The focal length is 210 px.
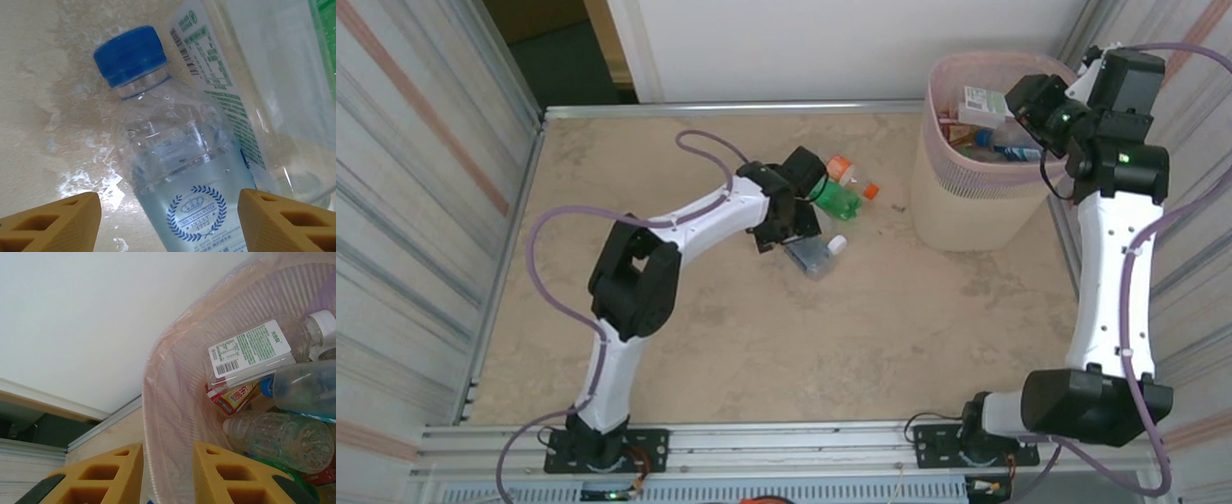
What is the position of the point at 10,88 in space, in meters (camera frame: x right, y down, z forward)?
(-0.091, -0.021, 0.118)

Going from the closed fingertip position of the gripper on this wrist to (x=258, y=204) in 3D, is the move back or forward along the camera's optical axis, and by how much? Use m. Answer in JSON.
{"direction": "back", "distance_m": 0.019}

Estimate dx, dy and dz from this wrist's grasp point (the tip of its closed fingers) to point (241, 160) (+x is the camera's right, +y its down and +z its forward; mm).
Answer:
(35, -17, 2)

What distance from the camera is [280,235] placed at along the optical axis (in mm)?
60

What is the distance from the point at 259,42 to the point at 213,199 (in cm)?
6.9

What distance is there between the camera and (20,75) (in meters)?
0.118

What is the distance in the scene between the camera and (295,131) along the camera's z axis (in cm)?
8.7

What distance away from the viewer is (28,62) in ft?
0.383

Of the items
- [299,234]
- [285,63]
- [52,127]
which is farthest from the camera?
[52,127]

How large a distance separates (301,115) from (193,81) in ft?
0.224

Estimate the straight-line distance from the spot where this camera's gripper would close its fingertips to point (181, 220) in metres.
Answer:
0.012

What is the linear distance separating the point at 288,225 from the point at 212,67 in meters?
0.064

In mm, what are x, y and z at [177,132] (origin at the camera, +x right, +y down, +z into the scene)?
(5, 4, 91)

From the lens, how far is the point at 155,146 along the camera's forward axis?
0.296 ft

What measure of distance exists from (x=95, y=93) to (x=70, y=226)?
8.1 centimetres

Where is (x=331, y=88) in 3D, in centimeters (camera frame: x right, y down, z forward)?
(6.9, -1.5, 8.5)

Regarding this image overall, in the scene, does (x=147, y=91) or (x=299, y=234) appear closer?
(x=299, y=234)

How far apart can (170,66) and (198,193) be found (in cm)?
8.0

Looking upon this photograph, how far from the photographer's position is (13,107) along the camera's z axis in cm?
12.0

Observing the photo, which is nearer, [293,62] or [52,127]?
[293,62]

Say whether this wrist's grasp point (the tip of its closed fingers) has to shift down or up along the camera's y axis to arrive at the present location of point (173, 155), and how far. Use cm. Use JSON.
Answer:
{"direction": "up", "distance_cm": 2.1}

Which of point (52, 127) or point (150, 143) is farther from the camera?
point (52, 127)

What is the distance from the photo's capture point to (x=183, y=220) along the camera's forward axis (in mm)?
94

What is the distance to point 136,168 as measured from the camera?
0.090 m

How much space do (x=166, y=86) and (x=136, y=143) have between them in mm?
29

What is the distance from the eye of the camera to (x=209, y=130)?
0.092 meters

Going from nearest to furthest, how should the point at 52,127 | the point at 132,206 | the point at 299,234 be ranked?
the point at 299,234, the point at 52,127, the point at 132,206
